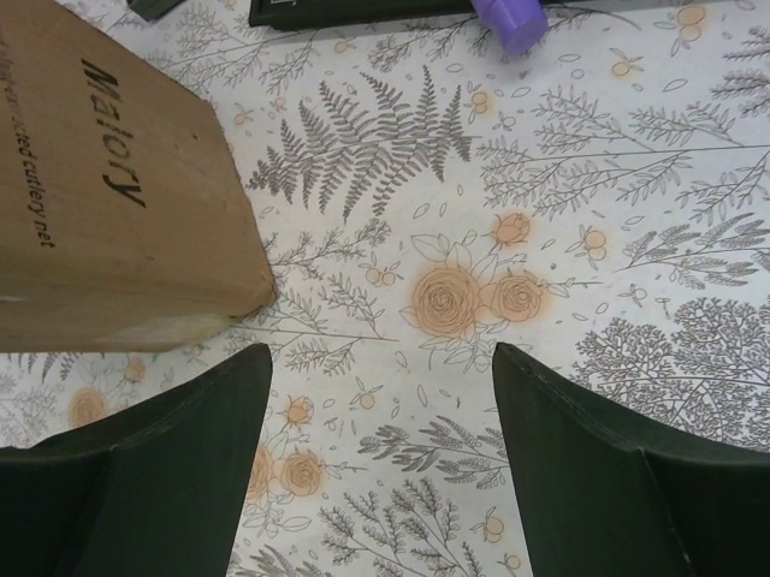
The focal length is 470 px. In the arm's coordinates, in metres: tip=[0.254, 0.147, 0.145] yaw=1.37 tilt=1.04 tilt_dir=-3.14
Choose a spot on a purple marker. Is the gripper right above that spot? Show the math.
Purple marker: pixel (517, 21)
Spot straight below the gripper: (460, 355)
Error right in the image: about 0.043 m
Error up in the image: about 0.166 m
Image right, in the arm's axes = (cos(yaw), sin(yaw)) = (cos(1.37), sin(1.37)) = (0.199, 0.980)
Image up, in the arm's axes = (-sin(yaw), cos(yaw)) = (-0.980, 0.199)
Move = error right * image right + error up * image up = 0.043 * (0.199, 0.980) + 0.166 * (-0.980, 0.199) = (-0.154, 0.075) m
Goal = tip + move = (0.254, 0.147) + (-0.154, 0.075) = (0.100, 0.222) m
Distance to move = sqrt((-0.154)^2 + 0.075^2) = 0.171 m
Lined up (within 0.02 m)? 0.171 >= 0.02, so no
